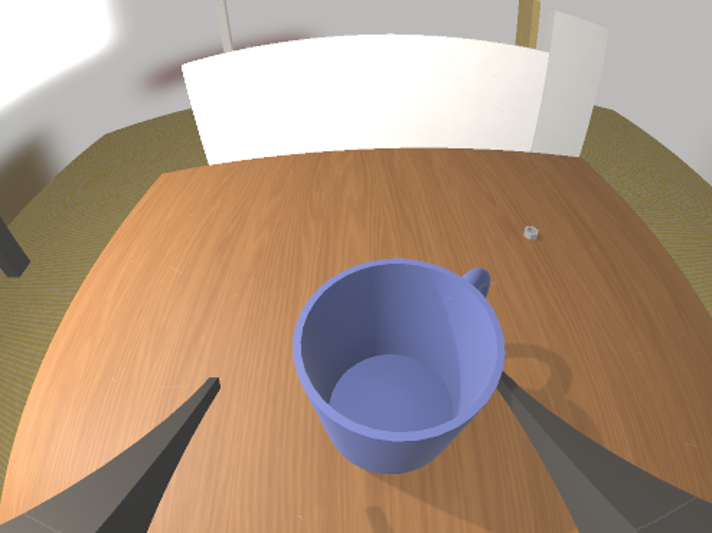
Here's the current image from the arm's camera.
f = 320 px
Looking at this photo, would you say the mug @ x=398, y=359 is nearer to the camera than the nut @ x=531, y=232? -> yes
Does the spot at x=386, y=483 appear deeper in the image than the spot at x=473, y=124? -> no
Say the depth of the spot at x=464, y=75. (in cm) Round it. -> about 48 cm
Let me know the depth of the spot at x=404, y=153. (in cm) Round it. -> about 40 cm
